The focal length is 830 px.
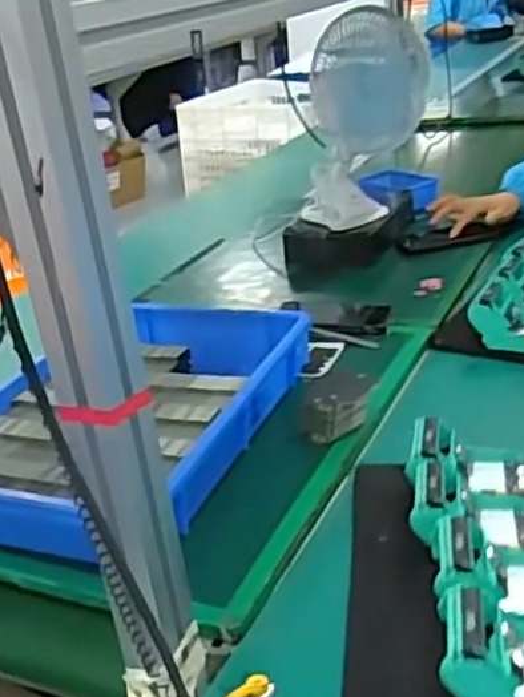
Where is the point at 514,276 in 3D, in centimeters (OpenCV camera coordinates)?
(33.7, -9.6, 112.9)

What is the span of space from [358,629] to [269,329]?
484 millimetres

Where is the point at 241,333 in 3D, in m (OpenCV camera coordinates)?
(-0.027, -0.019, 1.082)

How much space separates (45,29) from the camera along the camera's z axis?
40.3 cm

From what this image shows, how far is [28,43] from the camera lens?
1.295 feet

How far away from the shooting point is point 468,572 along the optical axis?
0.605 m

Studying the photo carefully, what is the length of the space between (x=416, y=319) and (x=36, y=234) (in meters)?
0.798

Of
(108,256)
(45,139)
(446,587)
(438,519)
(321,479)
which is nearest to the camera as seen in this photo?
(45,139)

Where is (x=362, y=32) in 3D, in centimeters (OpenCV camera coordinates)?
(15.2, -47.7, 129.8)

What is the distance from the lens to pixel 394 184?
1.690 metres

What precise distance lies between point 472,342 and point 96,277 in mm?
723

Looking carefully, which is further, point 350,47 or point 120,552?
point 350,47

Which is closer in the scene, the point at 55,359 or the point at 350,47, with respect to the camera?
the point at 55,359

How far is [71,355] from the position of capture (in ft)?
1.543

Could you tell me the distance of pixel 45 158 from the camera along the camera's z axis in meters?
0.418

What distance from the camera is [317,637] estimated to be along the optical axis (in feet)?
2.150

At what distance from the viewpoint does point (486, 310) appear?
1.049 metres

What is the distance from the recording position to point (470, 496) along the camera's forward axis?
74.7 centimetres

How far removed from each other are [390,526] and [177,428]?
0.230 m

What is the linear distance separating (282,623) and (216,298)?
0.823 metres

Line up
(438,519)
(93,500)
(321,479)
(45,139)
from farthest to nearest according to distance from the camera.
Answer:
1. (321,479)
2. (438,519)
3. (93,500)
4. (45,139)

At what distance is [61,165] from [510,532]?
50.1 cm

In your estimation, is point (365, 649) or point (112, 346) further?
point (365, 649)
